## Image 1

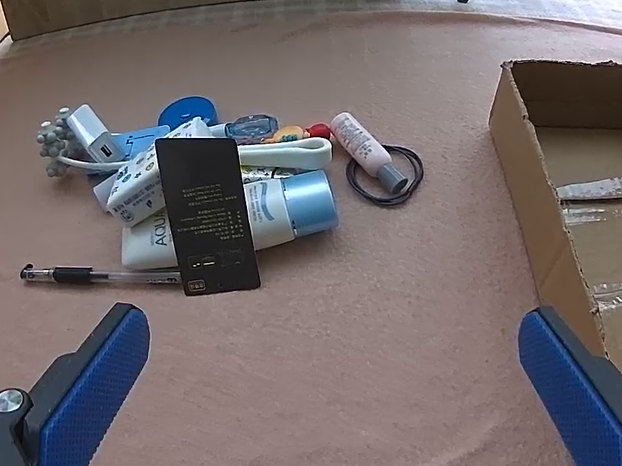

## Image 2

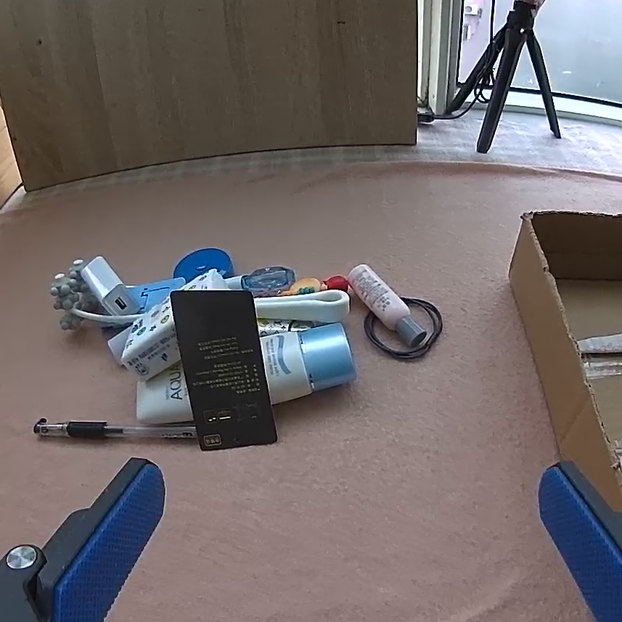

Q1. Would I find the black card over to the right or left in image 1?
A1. left

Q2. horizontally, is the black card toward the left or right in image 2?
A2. left

